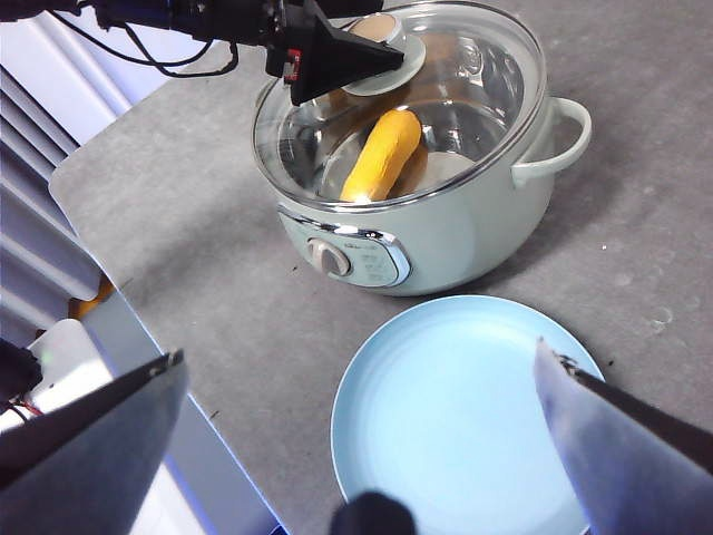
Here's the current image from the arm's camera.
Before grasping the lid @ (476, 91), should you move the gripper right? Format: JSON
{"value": true}
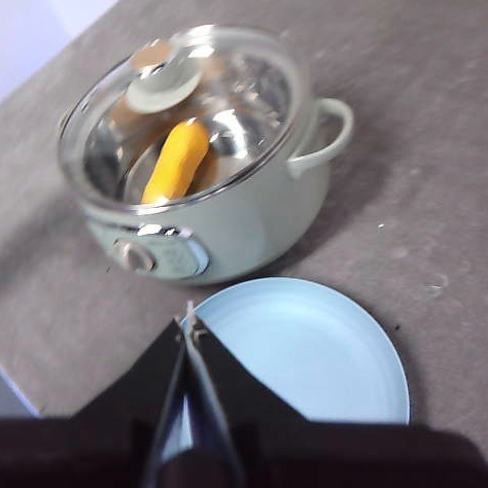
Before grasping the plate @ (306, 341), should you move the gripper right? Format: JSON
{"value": true}
